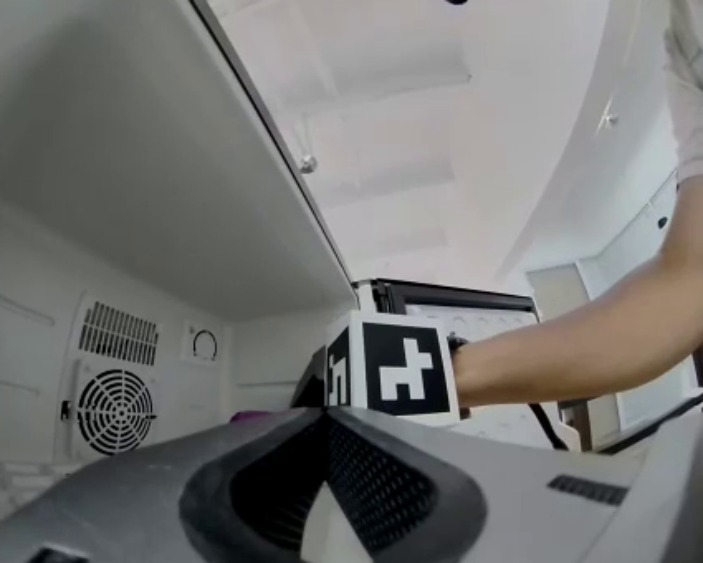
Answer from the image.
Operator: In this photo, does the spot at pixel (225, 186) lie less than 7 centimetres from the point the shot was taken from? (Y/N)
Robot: N
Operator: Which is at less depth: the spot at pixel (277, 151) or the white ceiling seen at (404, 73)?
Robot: the spot at pixel (277, 151)
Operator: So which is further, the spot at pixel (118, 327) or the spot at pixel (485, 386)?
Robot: the spot at pixel (118, 327)
